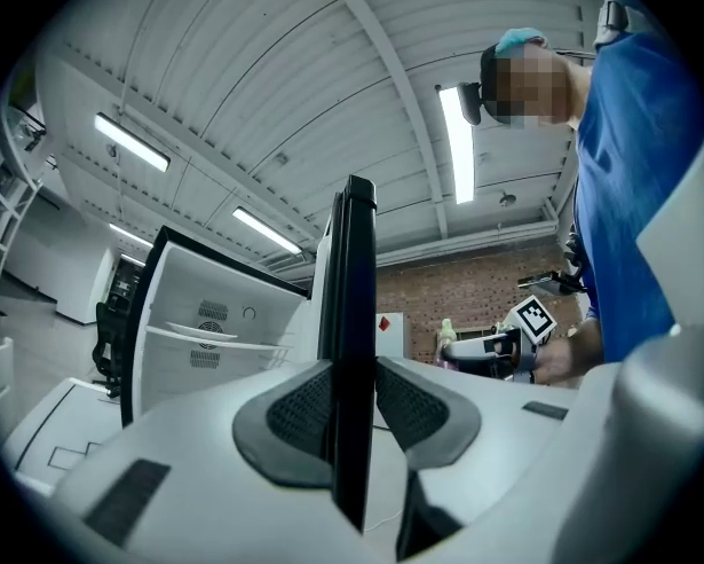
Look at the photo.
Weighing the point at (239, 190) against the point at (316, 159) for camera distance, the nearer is the point at (316, 159).
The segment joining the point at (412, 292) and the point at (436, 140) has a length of 221 cm.
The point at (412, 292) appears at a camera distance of 283 cm.
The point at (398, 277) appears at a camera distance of 304 cm.
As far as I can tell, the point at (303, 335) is 47 cm from the camera.
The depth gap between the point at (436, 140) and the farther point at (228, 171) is 22 cm.
